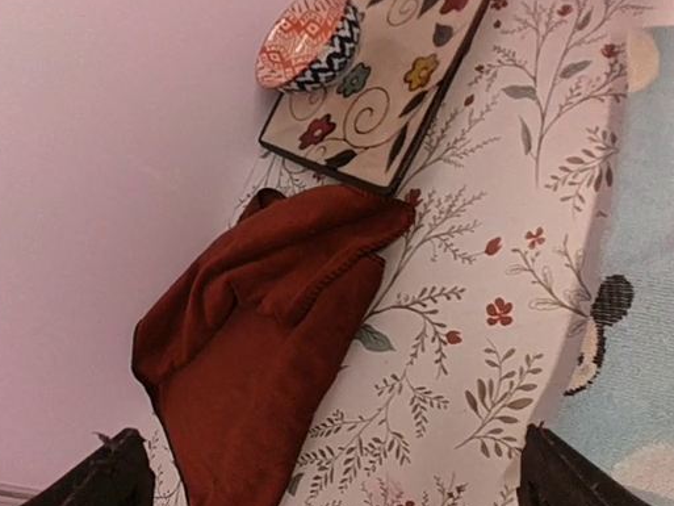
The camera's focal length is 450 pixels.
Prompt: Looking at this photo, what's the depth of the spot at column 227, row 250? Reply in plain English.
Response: The z-distance from the camera to the spot at column 227, row 250 is 369 mm.

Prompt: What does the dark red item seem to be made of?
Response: It seems to be made of soft woven fabric.

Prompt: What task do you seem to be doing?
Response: Possibly folding or picking up a cloth.

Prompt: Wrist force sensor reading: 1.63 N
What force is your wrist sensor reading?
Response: 1.63 N

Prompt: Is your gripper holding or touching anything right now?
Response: No, nothing appears to be held between the gripper's fingers.

